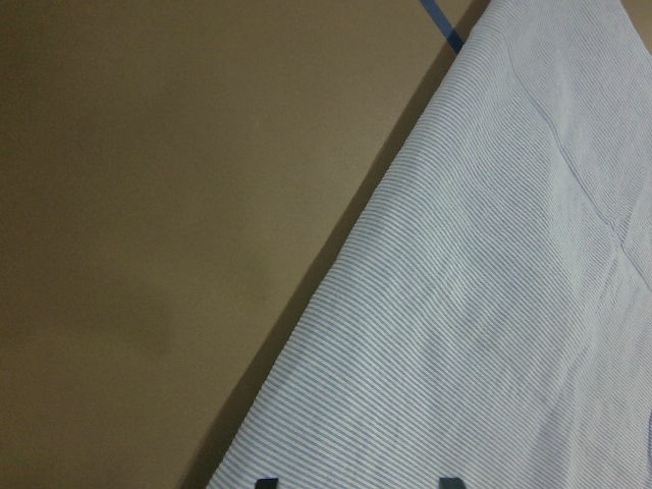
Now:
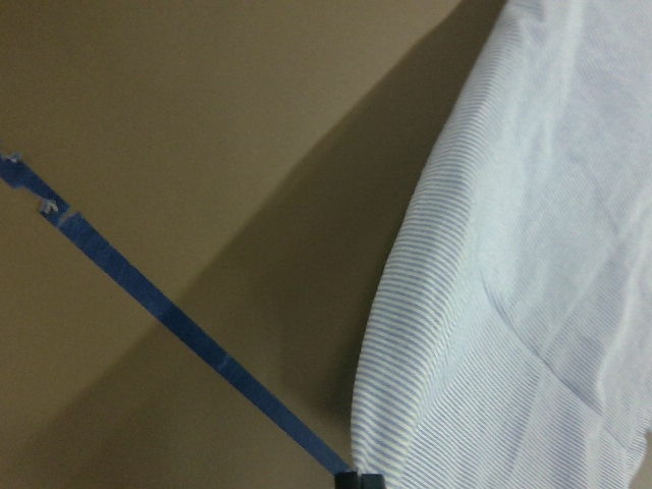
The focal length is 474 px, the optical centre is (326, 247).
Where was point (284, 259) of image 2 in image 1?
out of view
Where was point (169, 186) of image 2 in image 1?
out of view
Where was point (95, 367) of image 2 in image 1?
out of view
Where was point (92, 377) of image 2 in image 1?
out of view
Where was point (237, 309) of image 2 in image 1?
out of view
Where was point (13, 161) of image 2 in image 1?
out of view
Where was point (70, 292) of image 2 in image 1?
out of view
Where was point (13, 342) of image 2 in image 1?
out of view
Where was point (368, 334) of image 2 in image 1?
out of view
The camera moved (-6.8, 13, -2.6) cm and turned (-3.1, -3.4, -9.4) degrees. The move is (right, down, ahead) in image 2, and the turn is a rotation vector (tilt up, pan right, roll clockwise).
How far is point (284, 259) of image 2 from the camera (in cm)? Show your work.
Match in image 1: out of view, so can't triangulate
Depth by eye ≈ 23.7 cm
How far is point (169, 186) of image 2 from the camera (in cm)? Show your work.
Match in image 1: out of view, so can't triangulate
Depth by eye ≈ 20.9 cm
